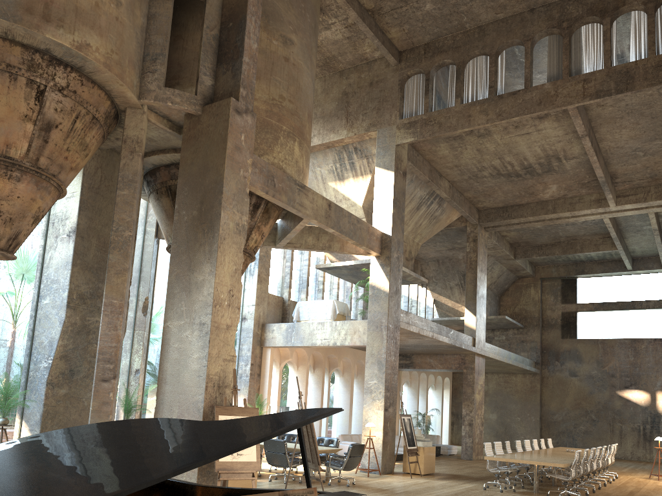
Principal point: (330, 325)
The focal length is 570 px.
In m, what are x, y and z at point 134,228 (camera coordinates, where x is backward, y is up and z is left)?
(-9.33, 1.59, 3.23)

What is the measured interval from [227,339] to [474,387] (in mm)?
13818

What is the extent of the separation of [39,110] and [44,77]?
0.46 metres

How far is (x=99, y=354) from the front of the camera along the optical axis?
884 centimetres

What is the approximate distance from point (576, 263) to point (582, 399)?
670 cm

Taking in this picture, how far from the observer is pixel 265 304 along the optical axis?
1779cm

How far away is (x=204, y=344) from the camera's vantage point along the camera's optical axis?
8.67 m

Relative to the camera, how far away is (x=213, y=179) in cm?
912

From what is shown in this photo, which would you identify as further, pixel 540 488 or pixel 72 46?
pixel 540 488

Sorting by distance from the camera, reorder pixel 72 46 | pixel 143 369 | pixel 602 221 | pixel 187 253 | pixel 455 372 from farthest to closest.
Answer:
pixel 455 372
pixel 602 221
pixel 143 369
pixel 187 253
pixel 72 46

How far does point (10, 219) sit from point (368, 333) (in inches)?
351

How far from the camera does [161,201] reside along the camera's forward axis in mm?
12083

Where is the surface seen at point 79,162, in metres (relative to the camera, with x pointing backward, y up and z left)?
(-9.31, 2.66, 4.13)

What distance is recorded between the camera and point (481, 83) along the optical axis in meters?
14.7

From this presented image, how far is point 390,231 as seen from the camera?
49.7 ft

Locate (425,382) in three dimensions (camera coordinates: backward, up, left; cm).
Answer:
(-2722, -278, -451)

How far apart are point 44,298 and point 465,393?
14.8 meters

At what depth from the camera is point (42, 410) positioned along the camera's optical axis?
34.0 feet

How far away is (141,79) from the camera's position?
926cm

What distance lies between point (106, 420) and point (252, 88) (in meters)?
5.94

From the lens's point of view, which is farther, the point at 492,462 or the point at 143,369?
the point at 143,369

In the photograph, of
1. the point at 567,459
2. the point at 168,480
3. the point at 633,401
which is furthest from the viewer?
the point at 633,401
